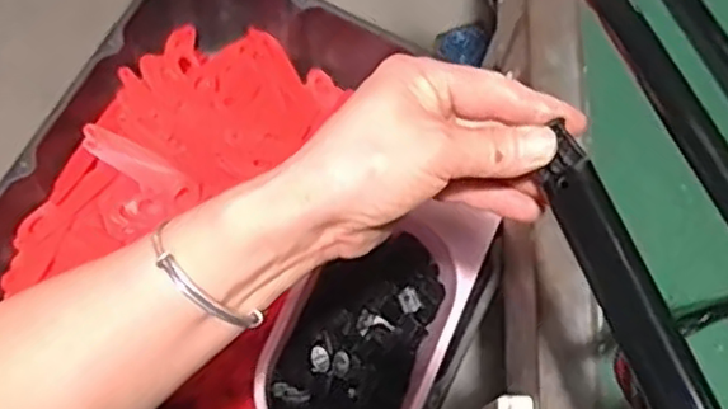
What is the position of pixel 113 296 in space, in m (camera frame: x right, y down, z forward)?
(-0.112, 0.041, 0.359)

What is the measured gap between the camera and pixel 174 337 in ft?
1.204

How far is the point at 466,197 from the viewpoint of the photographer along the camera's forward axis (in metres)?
0.400

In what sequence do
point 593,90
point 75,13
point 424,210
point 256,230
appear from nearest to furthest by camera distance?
point 256,230, point 593,90, point 424,210, point 75,13

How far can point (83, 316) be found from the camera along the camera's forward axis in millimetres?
359

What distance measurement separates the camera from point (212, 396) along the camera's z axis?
2.483ft

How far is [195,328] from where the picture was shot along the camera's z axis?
37.0 centimetres

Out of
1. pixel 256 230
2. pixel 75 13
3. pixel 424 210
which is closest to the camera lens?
pixel 256 230

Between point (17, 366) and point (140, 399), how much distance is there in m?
0.057

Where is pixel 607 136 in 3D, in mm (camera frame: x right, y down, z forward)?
(194, -54, 657)

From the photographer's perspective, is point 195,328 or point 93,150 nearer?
point 195,328

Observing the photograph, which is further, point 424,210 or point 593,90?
point 424,210

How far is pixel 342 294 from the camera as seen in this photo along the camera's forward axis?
758 millimetres

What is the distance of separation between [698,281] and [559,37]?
0.224 metres

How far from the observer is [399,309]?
779 mm

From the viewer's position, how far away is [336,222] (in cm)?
35.7

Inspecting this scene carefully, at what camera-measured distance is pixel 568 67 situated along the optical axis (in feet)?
2.230

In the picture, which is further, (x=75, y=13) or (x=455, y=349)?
(x=75, y=13)

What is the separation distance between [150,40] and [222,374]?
1.183 feet

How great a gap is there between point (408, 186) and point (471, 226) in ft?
1.292

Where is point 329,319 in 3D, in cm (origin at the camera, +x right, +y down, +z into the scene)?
(-3.2, 10.7, 75.2)

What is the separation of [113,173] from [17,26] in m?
1.060

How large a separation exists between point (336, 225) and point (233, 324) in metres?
0.070
